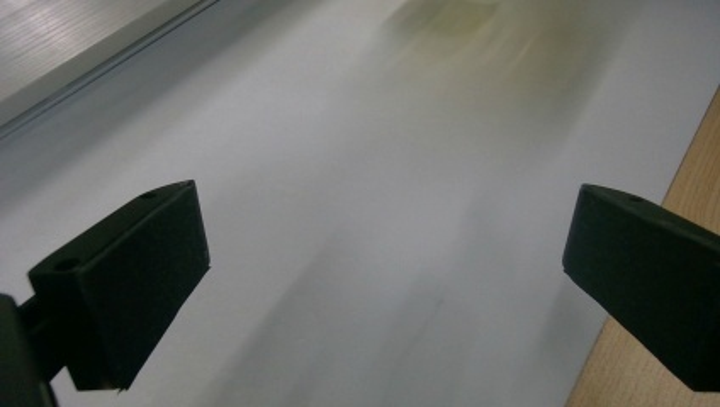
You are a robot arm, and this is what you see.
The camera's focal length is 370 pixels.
Find the distance between the spot at pixel 34,48 and the camera. [millimeters] A rough figure will do. Number only. Answer: 185
Find the distance between the spot at pixel 94,207 and the camera. [millimeters] A rough figure will do. Number only. Answer: 151
Find the distance between the spot at pixel 275,356 and the camera. [millimeters] A rough figure will do. Number only. Answer: 118
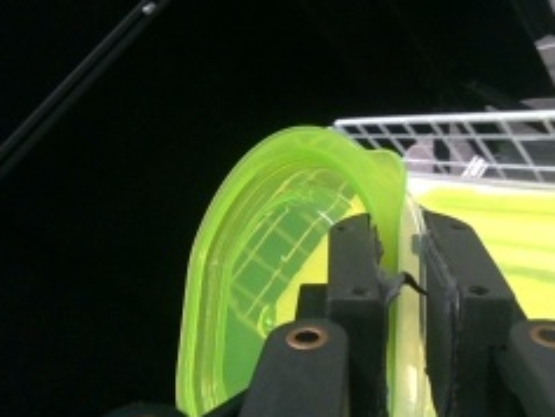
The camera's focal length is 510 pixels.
Find the distance between the spot at pixel 90,144 and the camera. [millimeters] A rough figure will do. Number only. Answer: 1127
Find the distance between the spot at pixel 488,50 and the camera. [millimeters] A rough figure will do. Number only. Answer: 1379
Find the distance between the spot at pixel 136,251 and the camera. [millimeters] A rough figure will do. Number only. Answer: 1212
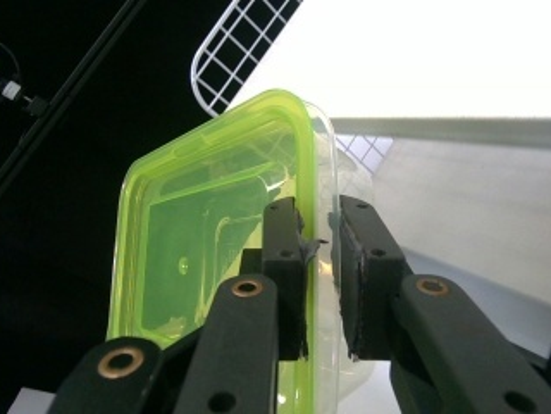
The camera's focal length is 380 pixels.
Find the distance between the spot at pixel 57,335 and the camera. [millimeters] A rough figure will do. Number only. Answer: 1170
Find the distance between the spot at pixel 372,347 and the camera. [millimeters] A rough figure will do. Number only. Answer: 79
Find the distance between the spot at pixel 45,283 and the camera. [millimeters] A rough figure will do. Number only. Answer: 1117
